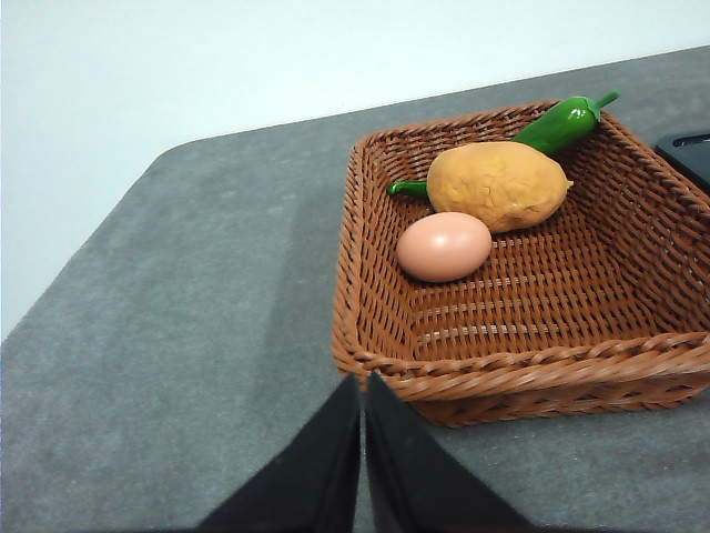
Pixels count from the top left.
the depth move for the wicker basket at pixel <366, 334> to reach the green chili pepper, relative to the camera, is farther
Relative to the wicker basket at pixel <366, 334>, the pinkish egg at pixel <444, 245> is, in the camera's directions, 4.7 cm to the right, 4.4 cm up and 6.7 cm forward.
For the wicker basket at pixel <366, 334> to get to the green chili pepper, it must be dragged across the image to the right.
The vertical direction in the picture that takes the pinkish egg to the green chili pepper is up.
